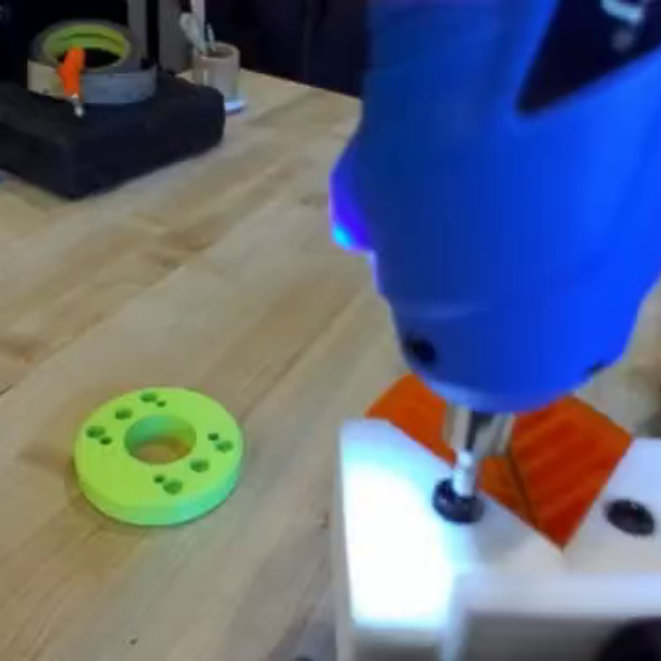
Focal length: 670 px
In the real world, how wide is the lime-green disc? Tell me briefly.
The lime-green disc has a width of 8.6 centimetres.
How far does the camera sit from the lime-green disc? Tell me briefly.
Looking through the camera, the lime-green disc is about 37.6 centimetres away.
